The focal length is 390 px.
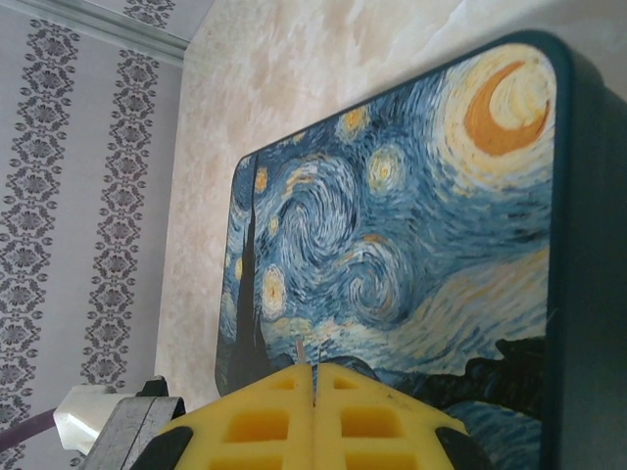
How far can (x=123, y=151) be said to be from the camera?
694mm

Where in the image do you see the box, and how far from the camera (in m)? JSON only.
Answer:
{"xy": [411, 225], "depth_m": 0.100}

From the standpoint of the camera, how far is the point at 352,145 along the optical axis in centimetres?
12.1

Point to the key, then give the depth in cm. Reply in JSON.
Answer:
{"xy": [299, 351], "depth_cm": 14.0}

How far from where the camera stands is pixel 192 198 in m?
0.56

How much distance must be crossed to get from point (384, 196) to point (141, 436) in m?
0.11

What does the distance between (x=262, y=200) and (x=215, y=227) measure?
0.30 meters

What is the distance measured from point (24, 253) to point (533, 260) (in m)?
0.73

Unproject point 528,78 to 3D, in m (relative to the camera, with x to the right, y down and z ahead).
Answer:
(0.044, -0.033, 0.079)

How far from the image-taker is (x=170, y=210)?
66.3 cm

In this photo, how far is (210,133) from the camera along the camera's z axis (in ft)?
1.70

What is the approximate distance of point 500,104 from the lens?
8.3 centimetres

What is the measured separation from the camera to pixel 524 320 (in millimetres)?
73

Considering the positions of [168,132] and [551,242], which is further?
[168,132]

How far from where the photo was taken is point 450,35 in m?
0.19

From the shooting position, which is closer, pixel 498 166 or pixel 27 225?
pixel 498 166

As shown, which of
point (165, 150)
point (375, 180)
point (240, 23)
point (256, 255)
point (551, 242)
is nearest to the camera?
point (551, 242)

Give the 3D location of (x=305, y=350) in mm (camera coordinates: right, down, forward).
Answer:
(-3, 39, 137)

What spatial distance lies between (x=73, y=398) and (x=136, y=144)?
64.5 cm
